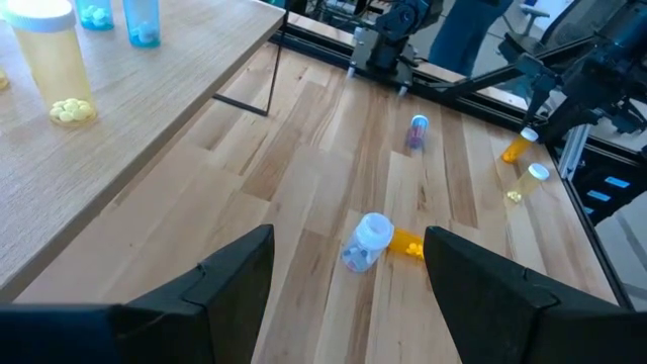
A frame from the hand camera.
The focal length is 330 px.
Tell me how to nudge the arm so it's aiming right at the white-capped pale yellow bottle at x=41, y=19. Reply in plain English. Needs 13.8 centimeters to the left and 7.5 centimeters up to point at the white-capped pale yellow bottle at x=41, y=19.
how much further does the gripper need to advance to be level with the white-capped pale yellow bottle at x=41, y=19
Reply in plain English. 6.6 centimeters along the approach axis.
From the camera, how far is the bluish bottle at x=143, y=31? Reply in plain English. About 25.2 centimeters.
